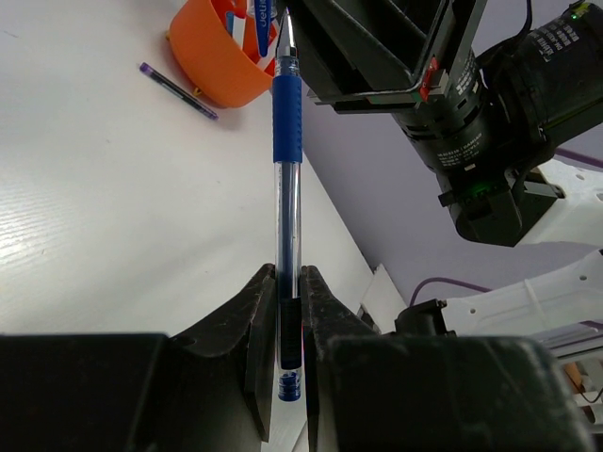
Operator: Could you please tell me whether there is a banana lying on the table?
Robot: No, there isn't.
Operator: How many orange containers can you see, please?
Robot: One
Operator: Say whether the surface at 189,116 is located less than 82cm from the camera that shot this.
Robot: yes
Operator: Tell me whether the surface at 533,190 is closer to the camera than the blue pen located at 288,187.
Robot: no
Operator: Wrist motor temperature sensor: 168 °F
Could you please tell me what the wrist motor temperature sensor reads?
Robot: 168 °F
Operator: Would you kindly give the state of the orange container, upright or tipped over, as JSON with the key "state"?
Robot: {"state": "tipped over"}
